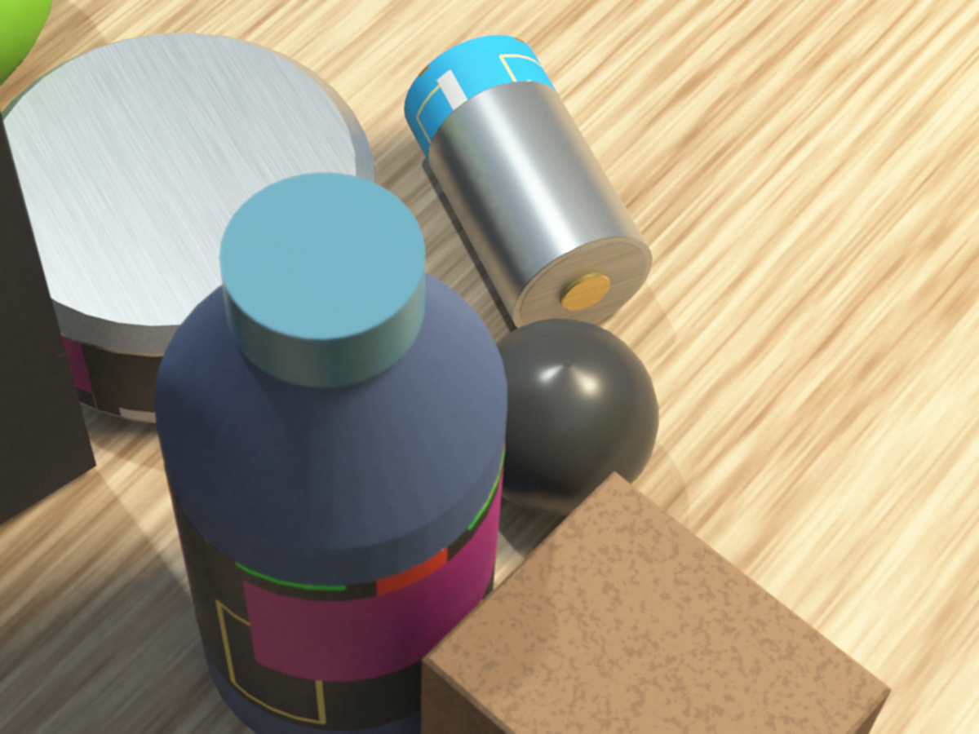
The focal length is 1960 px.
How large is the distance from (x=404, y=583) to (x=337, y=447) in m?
0.034

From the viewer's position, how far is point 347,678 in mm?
344

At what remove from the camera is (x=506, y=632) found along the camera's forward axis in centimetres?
32.8

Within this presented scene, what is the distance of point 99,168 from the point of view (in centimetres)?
40.9

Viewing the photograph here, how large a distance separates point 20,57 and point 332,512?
18.6 cm

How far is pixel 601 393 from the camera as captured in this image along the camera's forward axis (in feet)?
1.245

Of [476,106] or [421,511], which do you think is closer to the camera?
[421,511]

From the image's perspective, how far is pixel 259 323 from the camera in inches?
11.02

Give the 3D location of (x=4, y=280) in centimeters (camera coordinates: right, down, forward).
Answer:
(-8.5, -1.5, 34.3)

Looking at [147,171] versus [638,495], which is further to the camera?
[147,171]

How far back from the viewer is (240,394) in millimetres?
297

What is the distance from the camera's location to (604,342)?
387mm

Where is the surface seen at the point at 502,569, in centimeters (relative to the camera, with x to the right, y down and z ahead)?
(0.3, 4.1, 40.1)

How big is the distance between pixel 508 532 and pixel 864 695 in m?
0.102

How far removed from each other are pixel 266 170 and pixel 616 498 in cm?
11.6

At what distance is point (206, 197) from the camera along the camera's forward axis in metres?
0.405
